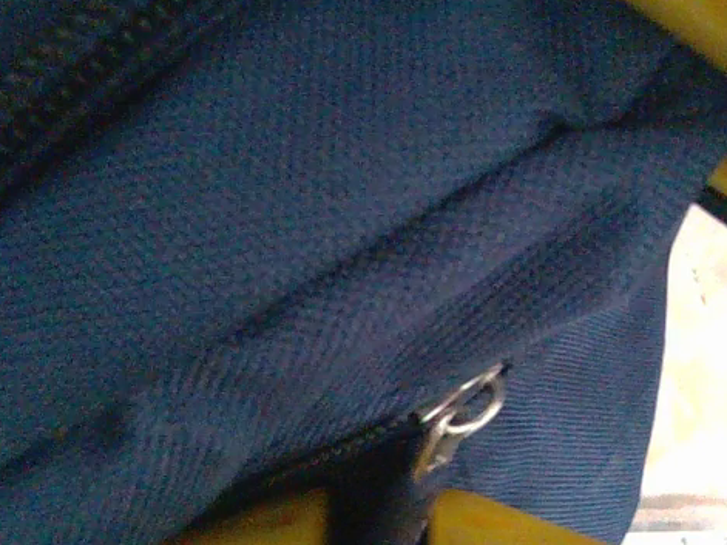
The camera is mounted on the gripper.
The point at <315, 457> lies at roughly 7.6 centimetres from the camera.
The point at <459, 352> has a depth from the camera of 6.9 centimetres.
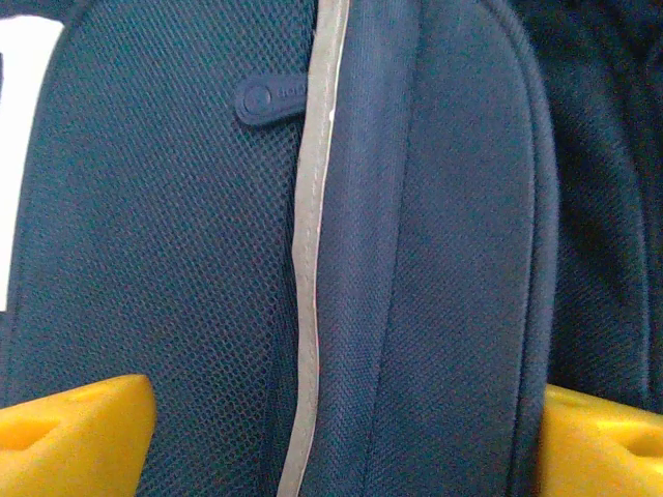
The point at <156, 222> lies at roughly 12.0 centimetres from the camera.
The point at <486, 224> has a depth from the camera of 8.7 centimetres.
